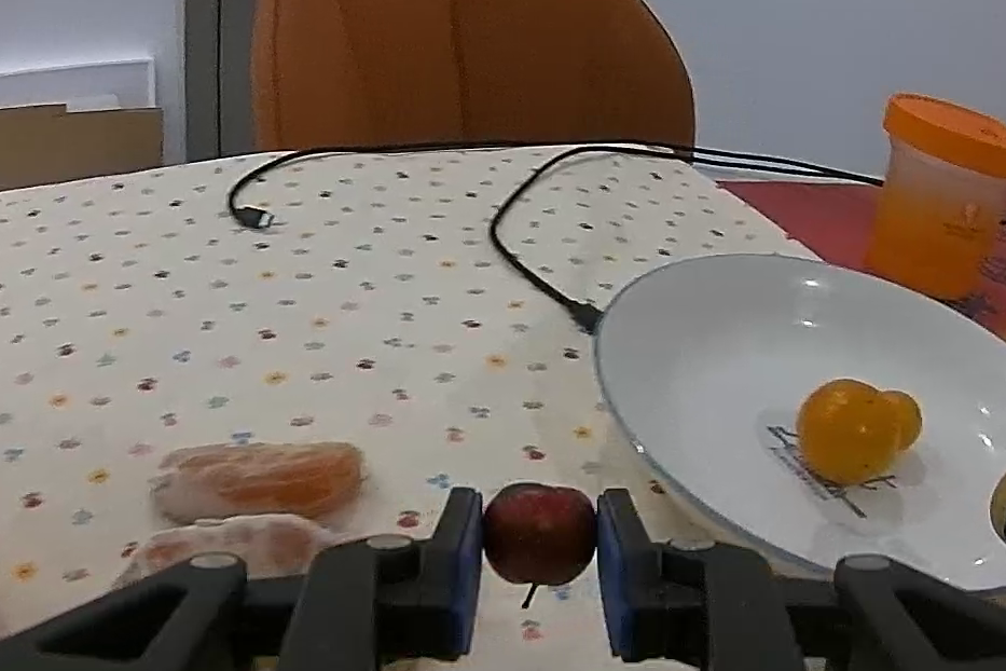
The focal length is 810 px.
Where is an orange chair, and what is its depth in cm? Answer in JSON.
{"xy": [466, 28], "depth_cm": 70.4}
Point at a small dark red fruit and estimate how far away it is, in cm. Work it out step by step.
Pixel: (538, 532)
Opposite edges: (540, 483), (540, 586)
Apparent size = 586 - 483 = 103 px
True size: about 1.8 cm
Depth = focal length * true size / apparent size = 810 * 1.8 / 103 = 14.2 cm
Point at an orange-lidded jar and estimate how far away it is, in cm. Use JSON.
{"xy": [947, 190], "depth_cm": 42.5}
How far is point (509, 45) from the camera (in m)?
0.727
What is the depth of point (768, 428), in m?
0.307
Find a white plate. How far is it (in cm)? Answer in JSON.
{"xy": [692, 353], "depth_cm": 32.7}
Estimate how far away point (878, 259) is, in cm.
47.9
